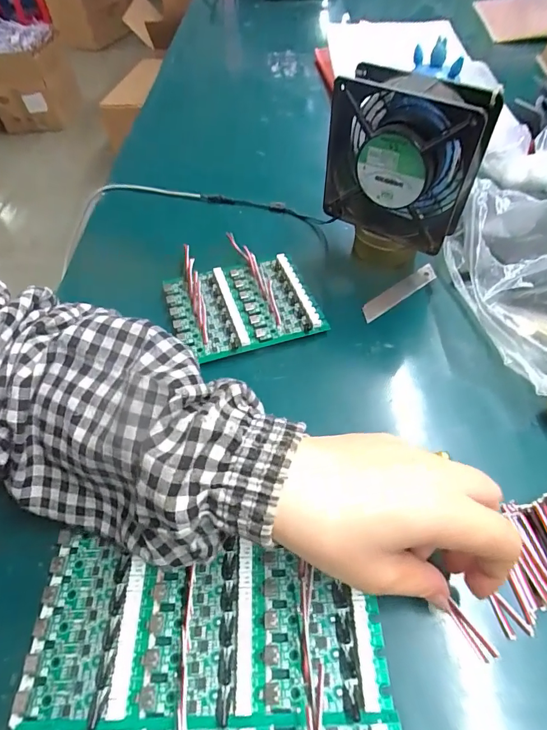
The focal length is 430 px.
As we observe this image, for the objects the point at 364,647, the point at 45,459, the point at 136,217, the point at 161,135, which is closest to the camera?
the point at 364,647

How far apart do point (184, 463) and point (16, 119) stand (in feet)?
8.736

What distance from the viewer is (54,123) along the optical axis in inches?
82.66

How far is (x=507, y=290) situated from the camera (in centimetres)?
32.2

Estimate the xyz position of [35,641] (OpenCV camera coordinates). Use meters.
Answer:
(-0.130, 0.151, 0.233)

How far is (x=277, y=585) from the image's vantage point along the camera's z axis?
24.8 cm

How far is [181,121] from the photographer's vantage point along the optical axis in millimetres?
913

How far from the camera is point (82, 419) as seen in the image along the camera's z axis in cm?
22.9

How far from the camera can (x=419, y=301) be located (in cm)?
38.7

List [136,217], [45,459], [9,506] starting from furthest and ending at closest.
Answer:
1. [136,217]
2. [9,506]
3. [45,459]

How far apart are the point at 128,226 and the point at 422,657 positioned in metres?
0.507

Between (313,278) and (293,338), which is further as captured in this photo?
(313,278)

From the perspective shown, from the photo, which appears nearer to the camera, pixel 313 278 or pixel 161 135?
pixel 313 278

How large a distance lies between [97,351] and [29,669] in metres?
0.172

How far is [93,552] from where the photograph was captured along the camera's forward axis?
0.260 metres

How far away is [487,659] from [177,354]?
231 millimetres

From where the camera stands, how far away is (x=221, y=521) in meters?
0.195

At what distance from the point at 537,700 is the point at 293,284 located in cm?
32.1

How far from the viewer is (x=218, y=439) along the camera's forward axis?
19.7cm

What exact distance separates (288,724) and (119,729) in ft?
0.271

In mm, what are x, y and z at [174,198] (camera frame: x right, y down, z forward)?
(-116, -194, 499)

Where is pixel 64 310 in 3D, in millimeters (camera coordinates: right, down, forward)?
(-135, -35, 276)

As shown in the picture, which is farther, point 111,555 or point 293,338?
point 293,338
